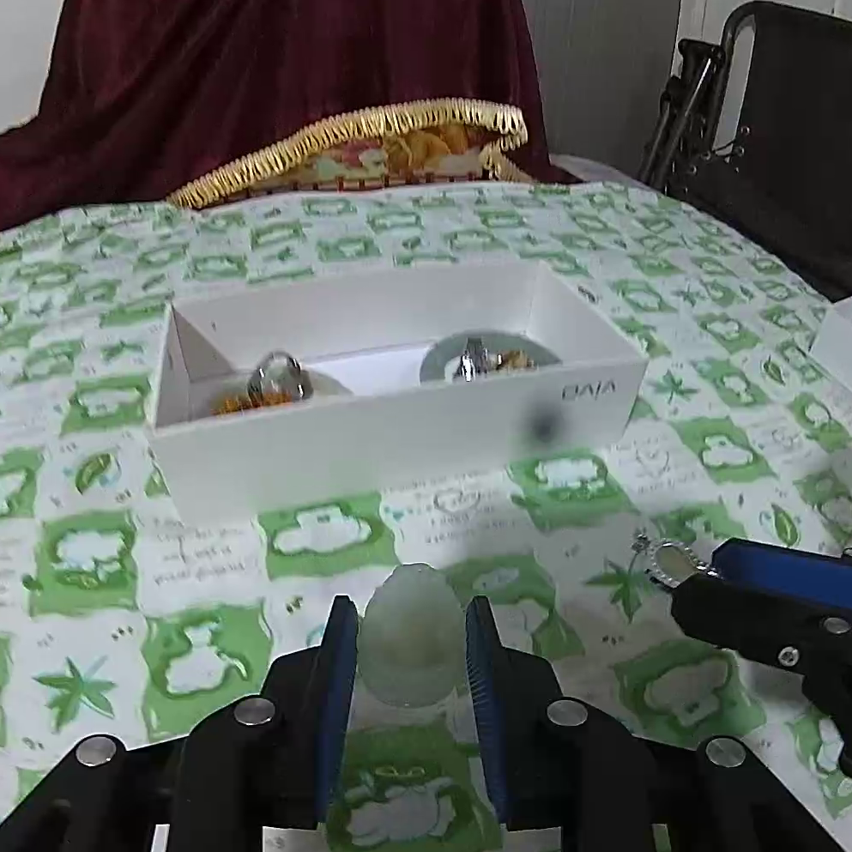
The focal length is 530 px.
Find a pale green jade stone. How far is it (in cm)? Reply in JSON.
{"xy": [410, 633], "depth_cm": 12.2}
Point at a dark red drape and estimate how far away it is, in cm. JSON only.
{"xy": [282, 51], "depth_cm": 34.3}
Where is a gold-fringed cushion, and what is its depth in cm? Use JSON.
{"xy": [376, 144], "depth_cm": 44.8}
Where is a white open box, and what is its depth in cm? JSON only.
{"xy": [401, 444], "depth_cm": 18.4}
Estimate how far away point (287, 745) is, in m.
0.07
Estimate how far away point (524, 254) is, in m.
0.35
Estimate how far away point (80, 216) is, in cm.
36.4
